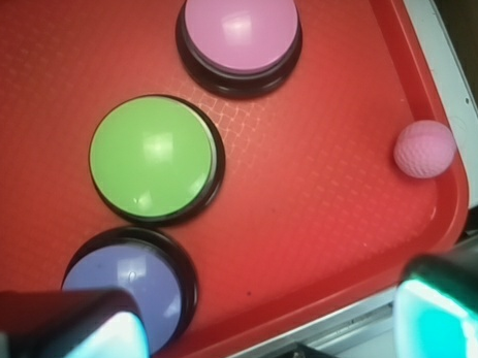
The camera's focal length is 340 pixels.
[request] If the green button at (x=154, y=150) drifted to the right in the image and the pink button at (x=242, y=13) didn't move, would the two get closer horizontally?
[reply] yes
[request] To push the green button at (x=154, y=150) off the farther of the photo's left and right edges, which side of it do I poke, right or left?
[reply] left
